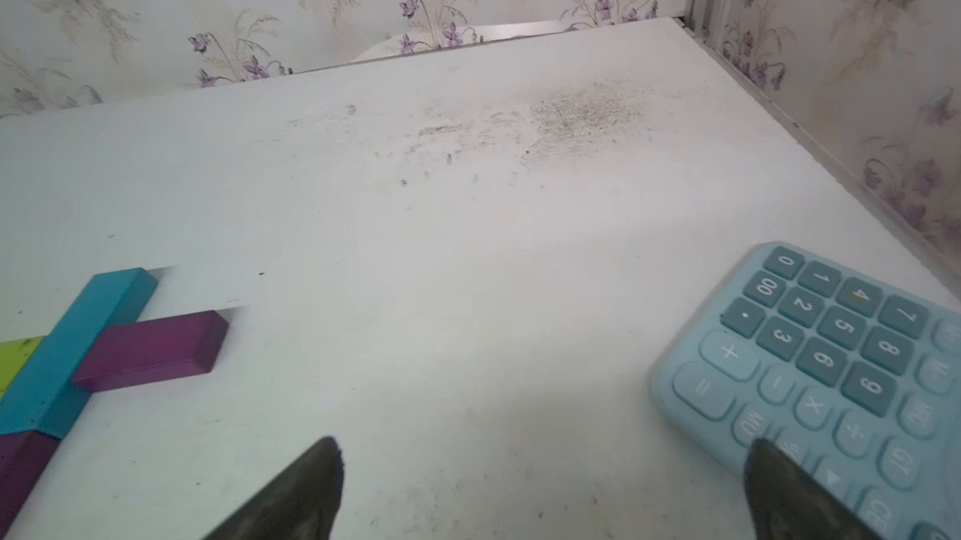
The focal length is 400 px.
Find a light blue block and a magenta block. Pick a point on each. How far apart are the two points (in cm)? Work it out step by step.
Light blue block: pixel (62, 351), depth ≈ 21.1 cm
Magenta block: pixel (162, 349), depth ≈ 20.6 cm
Offset in the image plane ≈ 5.7 cm
Depth offset = 21.1 − 20.6 = 0.5 cm
Straight-line distance = √(offset in the image plane² + depth offset²) = √(5.7² + 0.5²) = 5.7 cm
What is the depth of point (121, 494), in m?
0.176
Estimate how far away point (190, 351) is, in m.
0.204
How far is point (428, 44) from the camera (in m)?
0.509
